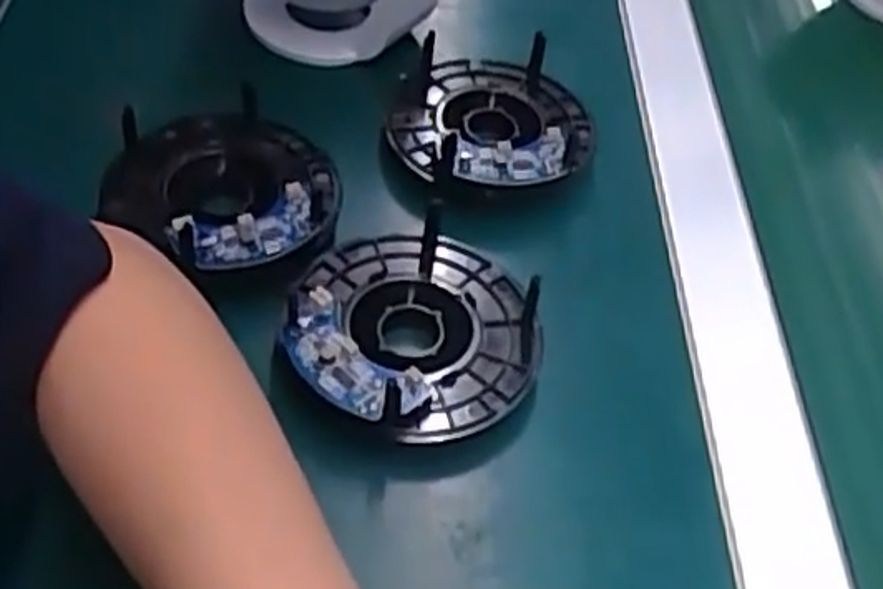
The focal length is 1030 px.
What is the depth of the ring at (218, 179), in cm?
46.2
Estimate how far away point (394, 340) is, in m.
0.403
